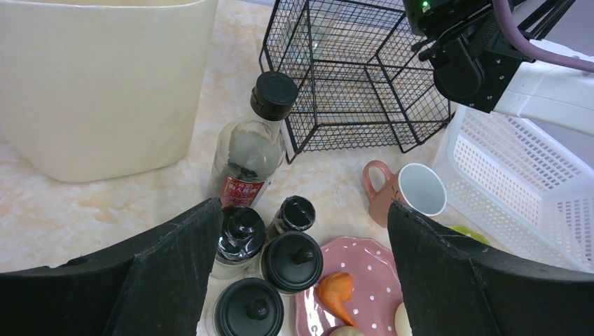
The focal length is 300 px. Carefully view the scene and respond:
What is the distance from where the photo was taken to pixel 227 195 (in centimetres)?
31.6

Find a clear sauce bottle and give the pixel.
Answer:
[251,150]

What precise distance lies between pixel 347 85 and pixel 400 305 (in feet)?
1.381

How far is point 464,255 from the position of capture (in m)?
0.080

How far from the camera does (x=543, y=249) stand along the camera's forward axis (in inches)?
19.77

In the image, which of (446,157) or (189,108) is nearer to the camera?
(189,108)

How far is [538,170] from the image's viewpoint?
648 mm

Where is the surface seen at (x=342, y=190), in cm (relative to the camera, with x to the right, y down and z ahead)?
(6.6, 3.6, 50.2)

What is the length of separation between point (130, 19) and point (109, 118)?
0.114 meters

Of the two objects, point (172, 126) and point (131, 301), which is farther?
point (172, 126)

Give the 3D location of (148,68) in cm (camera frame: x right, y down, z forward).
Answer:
(-11.9, -7.7, 23.2)

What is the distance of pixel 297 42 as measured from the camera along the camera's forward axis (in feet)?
1.442

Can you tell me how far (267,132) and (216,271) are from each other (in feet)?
0.619

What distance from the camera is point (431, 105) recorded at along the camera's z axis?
0.698 meters

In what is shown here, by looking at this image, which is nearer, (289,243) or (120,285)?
(120,285)

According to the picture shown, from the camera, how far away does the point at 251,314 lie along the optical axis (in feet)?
0.869

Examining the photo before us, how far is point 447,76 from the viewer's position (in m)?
0.277

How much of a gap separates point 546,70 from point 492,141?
0.457 metres
